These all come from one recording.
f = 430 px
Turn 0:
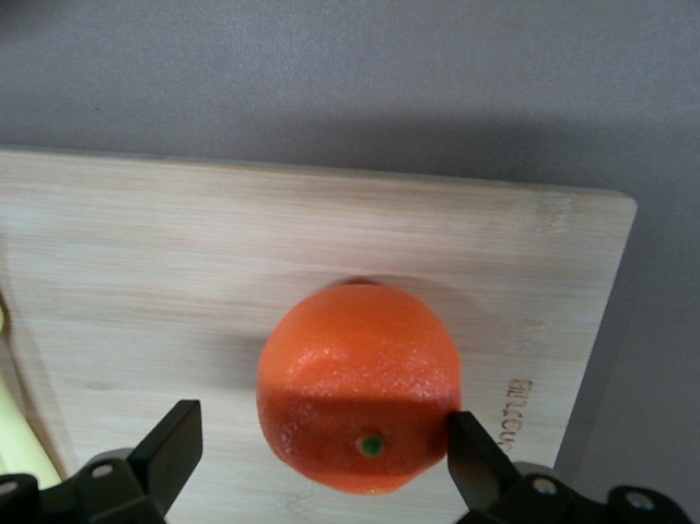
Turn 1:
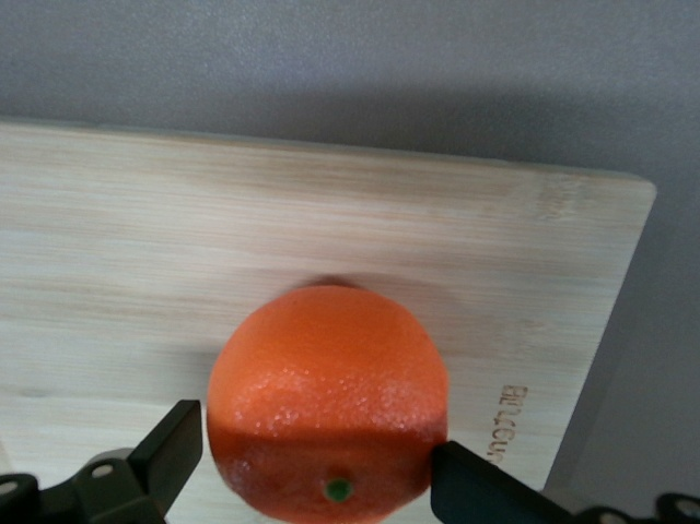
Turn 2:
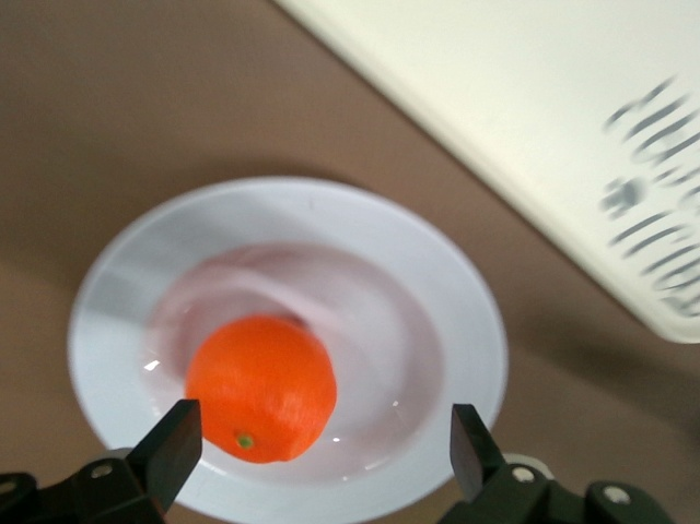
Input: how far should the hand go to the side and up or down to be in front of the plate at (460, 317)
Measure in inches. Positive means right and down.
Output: [+2.5, -1.3]
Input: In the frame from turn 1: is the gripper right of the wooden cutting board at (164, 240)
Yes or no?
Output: yes
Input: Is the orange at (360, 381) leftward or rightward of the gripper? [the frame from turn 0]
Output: right
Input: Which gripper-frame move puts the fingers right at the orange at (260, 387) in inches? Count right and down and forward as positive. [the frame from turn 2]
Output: [-1.2, -0.3, +0.8]
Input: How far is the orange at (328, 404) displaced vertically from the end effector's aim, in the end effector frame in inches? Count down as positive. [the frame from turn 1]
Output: -1.2
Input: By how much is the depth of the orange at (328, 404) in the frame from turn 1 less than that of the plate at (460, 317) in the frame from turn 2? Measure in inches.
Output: 3.8
